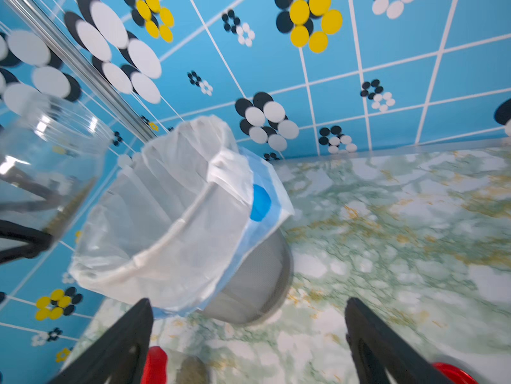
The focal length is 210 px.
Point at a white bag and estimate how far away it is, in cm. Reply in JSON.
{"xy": [142, 223], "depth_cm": 36.2}
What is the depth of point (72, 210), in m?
0.212
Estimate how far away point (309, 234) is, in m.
0.422
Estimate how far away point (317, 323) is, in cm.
32.8
